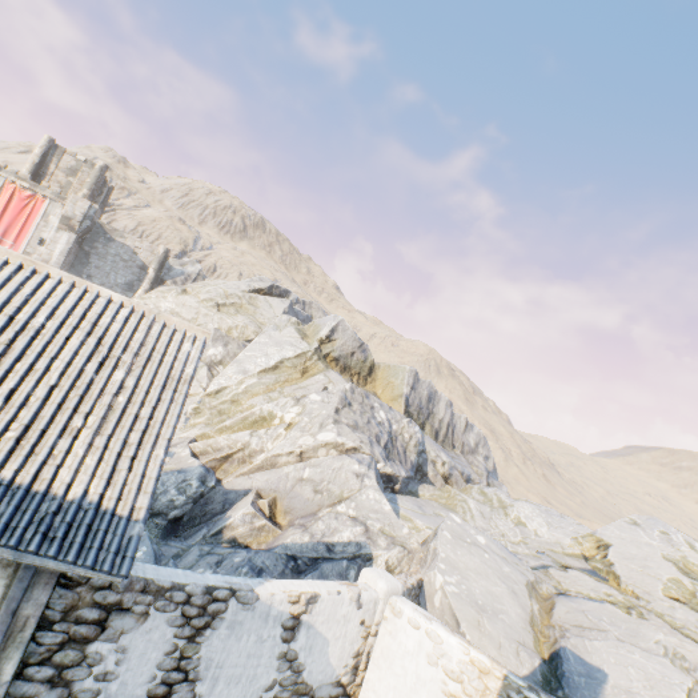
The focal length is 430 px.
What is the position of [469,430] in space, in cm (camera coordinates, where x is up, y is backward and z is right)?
(-656, -3596, 970)

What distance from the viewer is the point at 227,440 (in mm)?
19188

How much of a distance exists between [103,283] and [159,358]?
35.7 metres

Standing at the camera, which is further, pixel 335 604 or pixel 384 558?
pixel 384 558

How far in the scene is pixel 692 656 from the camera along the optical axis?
36.4ft

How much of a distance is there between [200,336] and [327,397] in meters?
13.7

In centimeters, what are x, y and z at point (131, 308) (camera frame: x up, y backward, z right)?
(68, -686, -364)

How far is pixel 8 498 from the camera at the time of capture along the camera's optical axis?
15.0ft

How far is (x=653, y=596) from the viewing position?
44.2 ft

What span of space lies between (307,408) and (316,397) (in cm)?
92

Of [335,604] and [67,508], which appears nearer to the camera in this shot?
[67,508]

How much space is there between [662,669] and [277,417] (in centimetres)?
1488

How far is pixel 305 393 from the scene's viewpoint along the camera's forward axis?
76.1 feet

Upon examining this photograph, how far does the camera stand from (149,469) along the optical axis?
18.6 ft

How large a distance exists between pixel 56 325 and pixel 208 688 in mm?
5827

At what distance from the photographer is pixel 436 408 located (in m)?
32.4

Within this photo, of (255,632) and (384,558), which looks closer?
(255,632)

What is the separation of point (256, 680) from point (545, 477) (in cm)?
6995

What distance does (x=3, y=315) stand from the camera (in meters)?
5.68

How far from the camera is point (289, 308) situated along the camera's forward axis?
39.5 meters

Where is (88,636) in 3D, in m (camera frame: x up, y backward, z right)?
(-3.59, -5.43, -3.28)

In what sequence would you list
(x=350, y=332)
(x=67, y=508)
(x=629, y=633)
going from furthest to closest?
(x=350, y=332) → (x=629, y=633) → (x=67, y=508)

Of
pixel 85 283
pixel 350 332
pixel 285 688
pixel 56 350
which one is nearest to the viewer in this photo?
pixel 56 350
